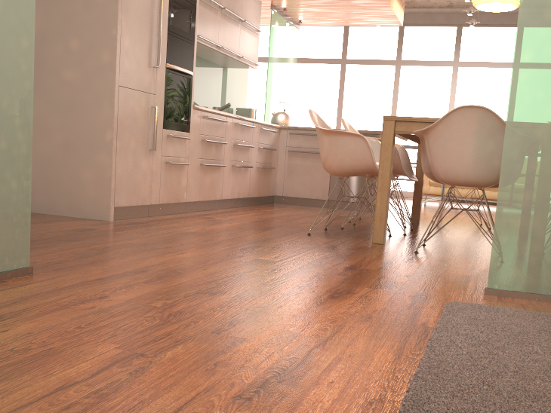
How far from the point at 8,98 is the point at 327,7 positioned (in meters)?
7.54

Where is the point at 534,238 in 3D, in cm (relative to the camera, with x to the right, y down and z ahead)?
(102, 13, 262)

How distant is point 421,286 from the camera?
9.05 feet

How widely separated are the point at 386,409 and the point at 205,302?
979 mm

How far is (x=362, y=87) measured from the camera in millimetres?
12578

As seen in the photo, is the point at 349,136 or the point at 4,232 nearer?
the point at 4,232

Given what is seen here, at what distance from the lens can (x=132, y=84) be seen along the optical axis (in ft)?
15.2

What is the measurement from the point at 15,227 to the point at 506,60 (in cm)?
1096

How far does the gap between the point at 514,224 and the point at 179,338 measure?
5.06ft

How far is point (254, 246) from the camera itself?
368 cm

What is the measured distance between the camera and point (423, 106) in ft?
40.2

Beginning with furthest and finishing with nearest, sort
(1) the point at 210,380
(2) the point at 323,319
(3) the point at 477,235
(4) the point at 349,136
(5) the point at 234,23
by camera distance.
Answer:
(5) the point at 234,23
(3) the point at 477,235
(4) the point at 349,136
(2) the point at 323,319
(1) the point at 210,380

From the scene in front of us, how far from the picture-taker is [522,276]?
264 cm

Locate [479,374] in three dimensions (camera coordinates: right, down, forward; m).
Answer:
(0.47, 0.39, 1.50)

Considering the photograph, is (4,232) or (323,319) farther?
(4,232)

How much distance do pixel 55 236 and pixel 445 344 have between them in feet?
7.91

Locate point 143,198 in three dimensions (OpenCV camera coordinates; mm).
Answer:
(-968, -56, 4885)

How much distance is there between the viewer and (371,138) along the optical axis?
16.1 ft

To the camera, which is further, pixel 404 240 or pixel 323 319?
pixel 404 240

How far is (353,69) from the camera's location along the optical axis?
1262cm

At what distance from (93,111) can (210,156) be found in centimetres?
160

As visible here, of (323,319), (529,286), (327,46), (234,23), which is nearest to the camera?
(323,319)

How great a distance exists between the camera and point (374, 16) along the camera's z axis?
964cm
